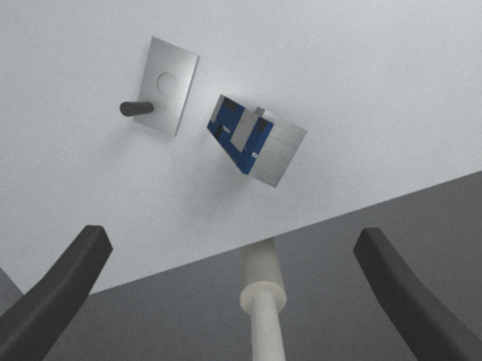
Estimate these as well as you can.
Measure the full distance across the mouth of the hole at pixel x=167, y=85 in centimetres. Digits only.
3

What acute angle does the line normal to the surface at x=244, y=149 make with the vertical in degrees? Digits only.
68

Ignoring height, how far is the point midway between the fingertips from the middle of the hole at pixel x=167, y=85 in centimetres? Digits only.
13

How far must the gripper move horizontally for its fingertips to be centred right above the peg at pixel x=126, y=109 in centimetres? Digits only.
14

